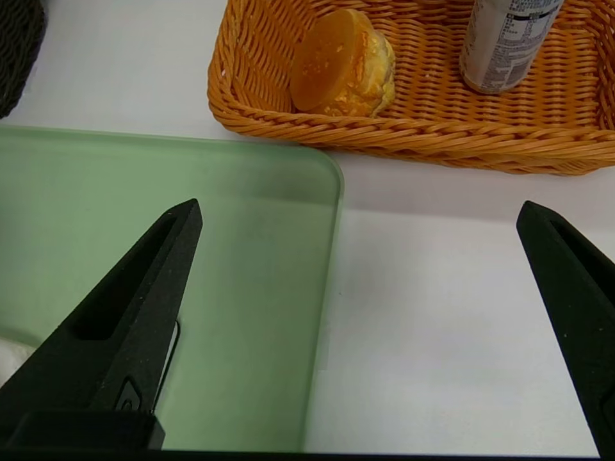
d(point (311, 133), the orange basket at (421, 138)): 61 millimeters
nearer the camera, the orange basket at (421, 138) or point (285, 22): the orange basket at (421, 138)
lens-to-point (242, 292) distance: 300 millimeters
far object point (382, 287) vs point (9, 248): point (9, 248)
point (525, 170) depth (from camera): 294 millimeters
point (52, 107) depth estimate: 389 millimeters
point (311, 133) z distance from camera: 239 millimeters
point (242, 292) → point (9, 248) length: 197 millimeters
